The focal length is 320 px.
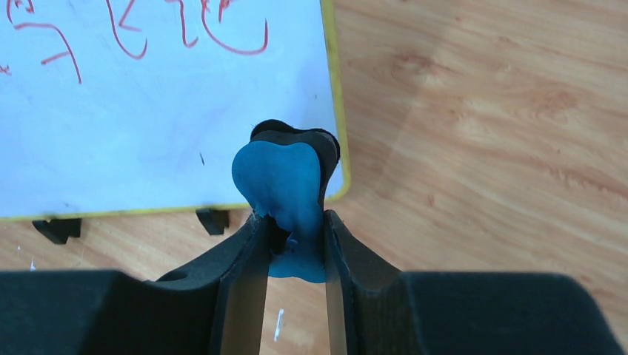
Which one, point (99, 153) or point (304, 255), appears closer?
point (304, 255)

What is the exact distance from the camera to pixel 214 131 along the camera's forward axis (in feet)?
0.705

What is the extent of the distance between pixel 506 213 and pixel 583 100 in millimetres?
113

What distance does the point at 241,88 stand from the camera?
19.2 centimetres

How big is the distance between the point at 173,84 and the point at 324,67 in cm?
9.2

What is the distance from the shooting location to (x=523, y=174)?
0.255 meters

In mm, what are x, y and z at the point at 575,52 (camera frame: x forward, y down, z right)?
(264, -104, 221)

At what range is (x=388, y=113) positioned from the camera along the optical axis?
0.281 m

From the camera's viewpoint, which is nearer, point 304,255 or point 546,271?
point 304,255

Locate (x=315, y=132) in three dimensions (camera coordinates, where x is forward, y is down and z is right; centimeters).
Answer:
(12.7, -1.7, 0.2)

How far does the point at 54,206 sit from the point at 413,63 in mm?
343

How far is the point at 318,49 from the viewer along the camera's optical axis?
17.5 centimetres

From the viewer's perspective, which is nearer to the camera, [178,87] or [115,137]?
[178,87]

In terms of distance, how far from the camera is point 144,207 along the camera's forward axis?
0.275 metres

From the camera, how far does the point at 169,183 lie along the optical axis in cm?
25.1

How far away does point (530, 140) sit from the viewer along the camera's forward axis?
0.848 ft

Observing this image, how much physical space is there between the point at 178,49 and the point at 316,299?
210 millimetres
